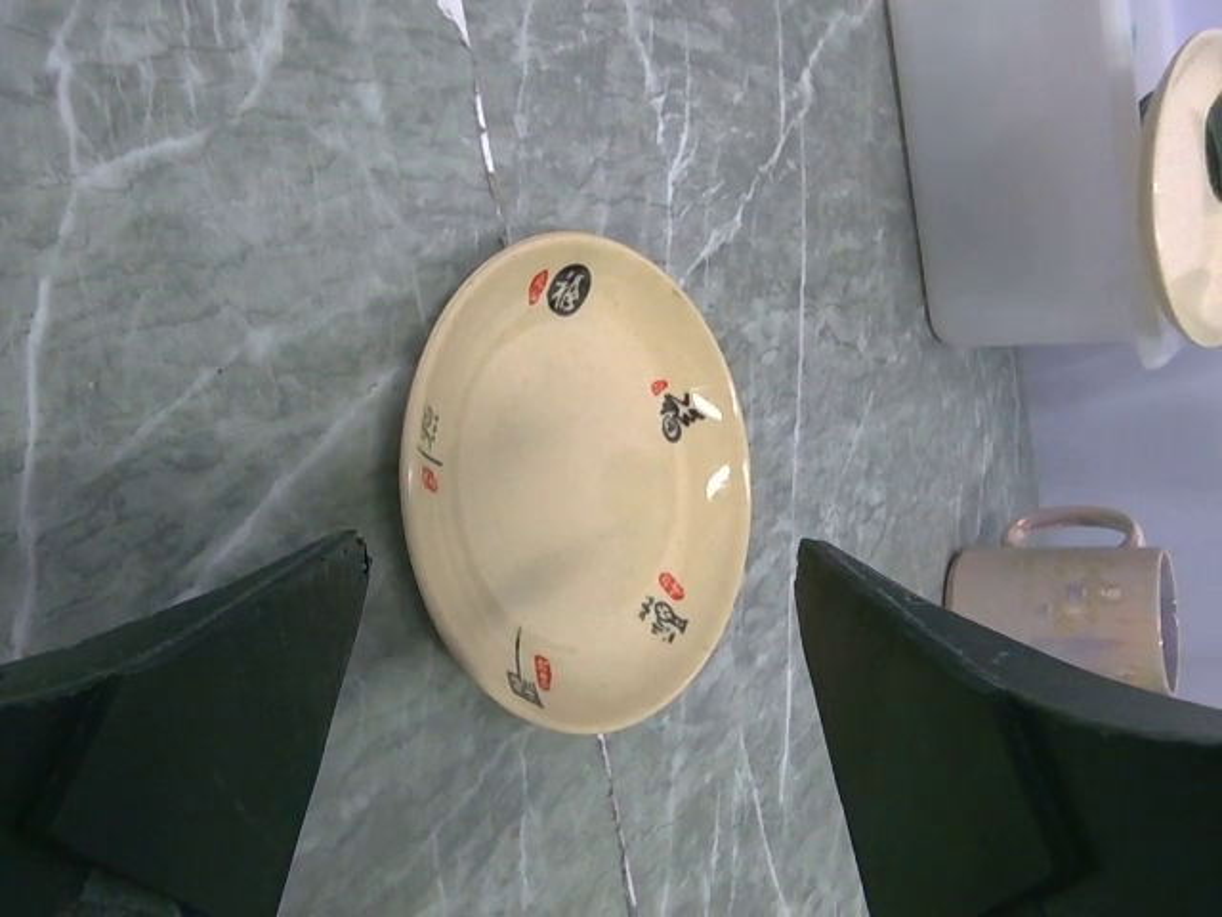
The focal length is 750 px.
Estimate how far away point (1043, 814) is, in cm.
6.3
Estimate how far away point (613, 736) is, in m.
0.251
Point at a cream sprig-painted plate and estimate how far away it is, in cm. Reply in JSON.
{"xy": [575, 478], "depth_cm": 23.4}
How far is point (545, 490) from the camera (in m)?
0.225
